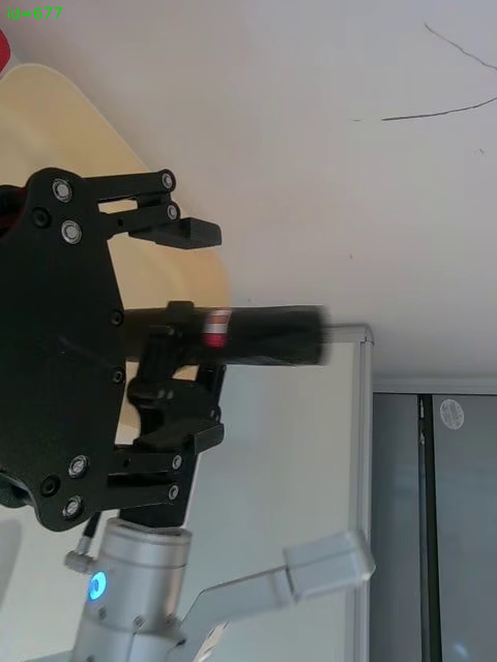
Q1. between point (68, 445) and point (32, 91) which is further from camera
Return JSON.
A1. {"value": "point (32, 91)"}

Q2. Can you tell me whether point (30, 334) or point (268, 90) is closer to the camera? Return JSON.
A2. {"value": "point (30, 334)"}

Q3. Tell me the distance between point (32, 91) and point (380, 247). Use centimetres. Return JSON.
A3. {"value_cm": 44.9}

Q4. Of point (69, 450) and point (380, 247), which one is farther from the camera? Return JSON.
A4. {"value": "point (380, 247)"}

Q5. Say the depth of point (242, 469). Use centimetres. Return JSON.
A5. {"value_cm": 79.3}

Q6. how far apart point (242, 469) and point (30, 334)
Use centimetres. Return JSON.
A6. {"value_cm": 75.4}

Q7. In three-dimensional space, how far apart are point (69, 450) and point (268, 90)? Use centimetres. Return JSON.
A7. {"value_cm": 39.7}

